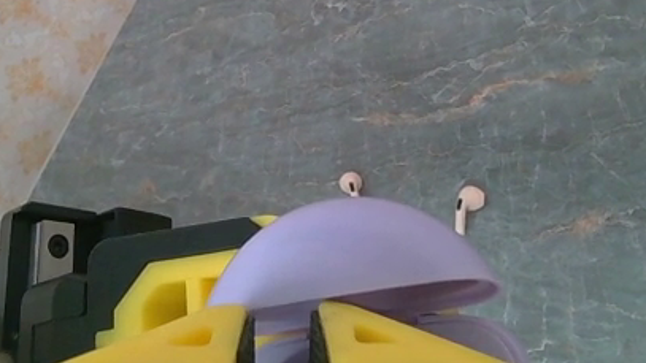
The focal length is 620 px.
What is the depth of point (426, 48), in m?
0.482
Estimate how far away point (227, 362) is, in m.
0.071
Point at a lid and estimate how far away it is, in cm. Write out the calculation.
Pixel: (375, 254)
Edges: (223, 274), (472, 248)
Size in pixels = √((472 − 223)² + (274 − 248)²) = 250 px
Real size ≈ 3.8 cm
Depth = focal length × real size ÷ size in pixels = 620 × 3.8 ÷ 250 = 9.4 cm
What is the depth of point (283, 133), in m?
0.522
